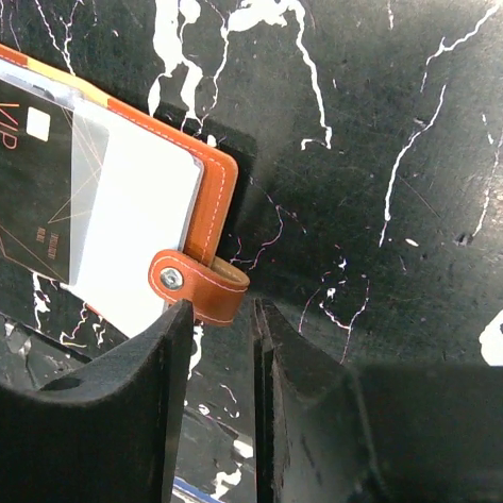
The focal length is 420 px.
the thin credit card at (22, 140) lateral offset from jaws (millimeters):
78 left
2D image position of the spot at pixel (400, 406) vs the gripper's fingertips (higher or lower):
lower
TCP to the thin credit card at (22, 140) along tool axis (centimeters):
6
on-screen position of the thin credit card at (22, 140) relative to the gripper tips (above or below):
above
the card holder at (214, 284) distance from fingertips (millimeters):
9
